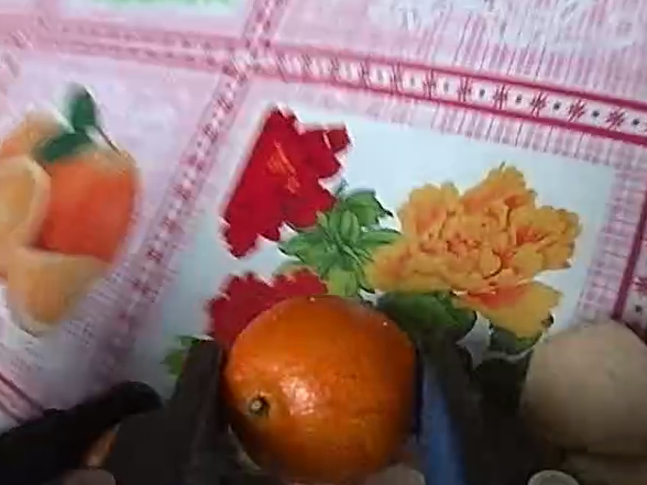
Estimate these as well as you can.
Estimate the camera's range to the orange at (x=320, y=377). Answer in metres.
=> 0.11 metres.
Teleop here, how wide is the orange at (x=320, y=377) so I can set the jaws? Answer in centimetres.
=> 3 centimetres.
